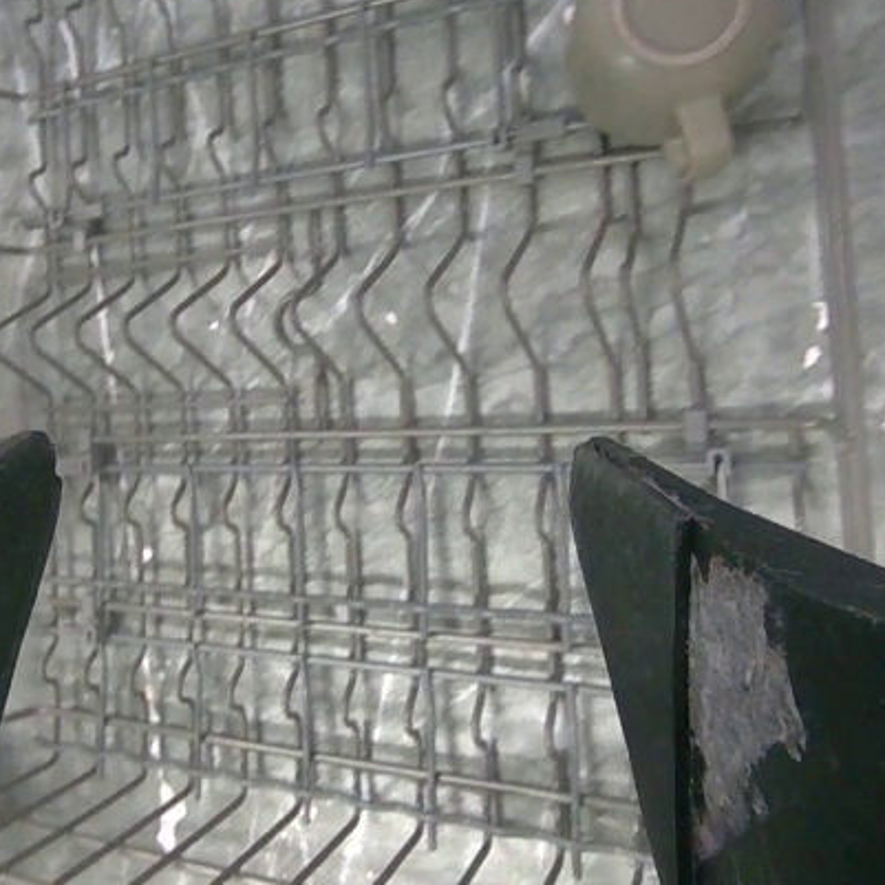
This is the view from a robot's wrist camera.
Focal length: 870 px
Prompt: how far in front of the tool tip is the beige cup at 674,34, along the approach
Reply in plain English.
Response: The beige cup at 674,34 is 16.3 cm ahead.

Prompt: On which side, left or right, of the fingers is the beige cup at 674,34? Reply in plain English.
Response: Should be right.

